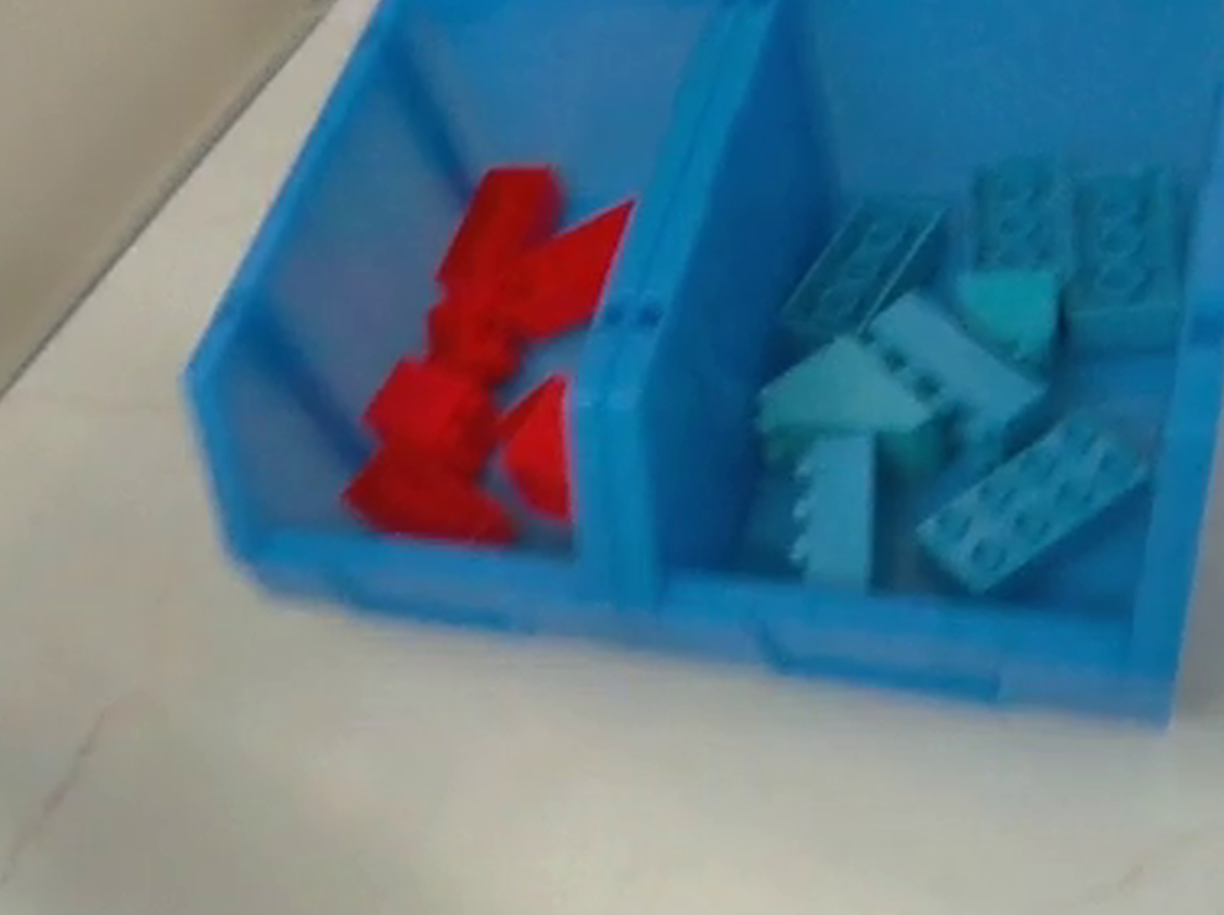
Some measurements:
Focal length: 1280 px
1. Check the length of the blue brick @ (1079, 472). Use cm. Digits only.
7
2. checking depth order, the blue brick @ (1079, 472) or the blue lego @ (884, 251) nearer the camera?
blue brick
